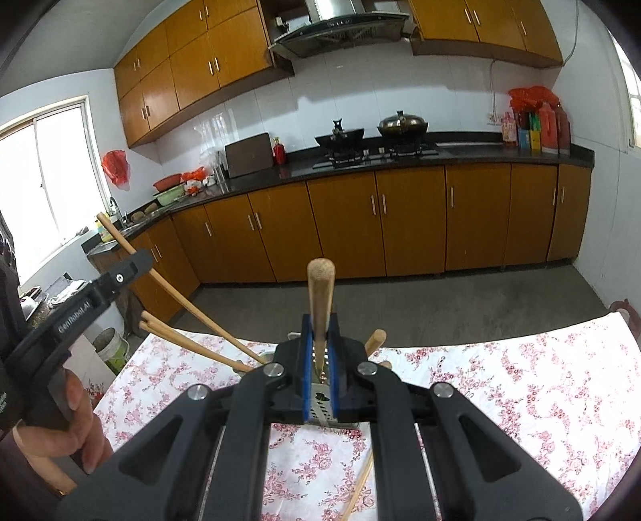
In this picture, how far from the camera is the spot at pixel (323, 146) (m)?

The image puts the spot at pixel (323, 146) at a depth of 1.37 m.

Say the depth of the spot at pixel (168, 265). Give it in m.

Along the camera's viewing axis, the spot at pixel (168, 265) is 1.59 m out.

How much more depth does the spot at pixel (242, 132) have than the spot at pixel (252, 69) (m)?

The camera's distance to the spot at pixel (242, 132) is greater than its distance to the spot at pixel (252, 69) by 0.60 m.

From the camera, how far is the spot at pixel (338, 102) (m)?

Relative to the camera, the spot at pixel (338, 102) sits at a depth of 1.47 m.

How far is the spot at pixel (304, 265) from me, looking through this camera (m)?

The spot at pixel (304, 265) has a depth from the camera of 1.58 m.

